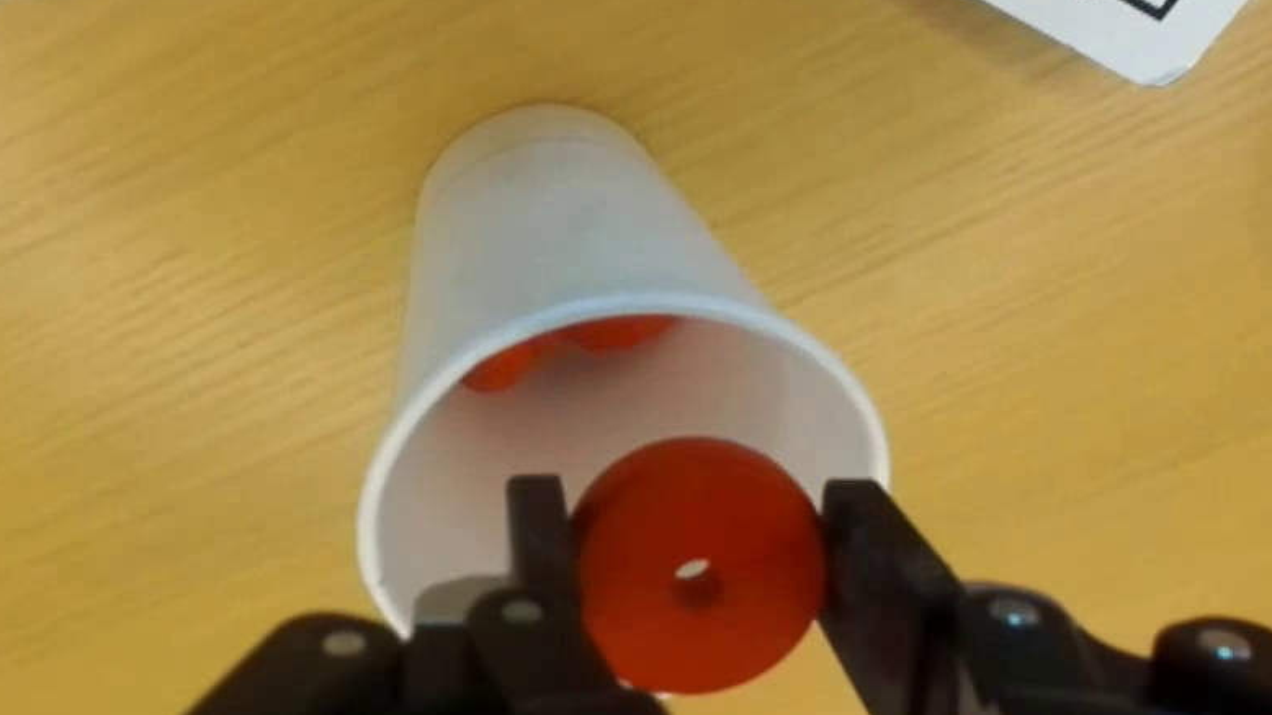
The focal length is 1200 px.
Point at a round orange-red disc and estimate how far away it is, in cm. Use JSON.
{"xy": [697, 517], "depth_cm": 16.1}
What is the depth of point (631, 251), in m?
0.18
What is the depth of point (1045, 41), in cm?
26.9
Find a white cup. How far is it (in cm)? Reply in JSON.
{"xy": [559, 242], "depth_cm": 18.9}
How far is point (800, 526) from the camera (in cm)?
16.3
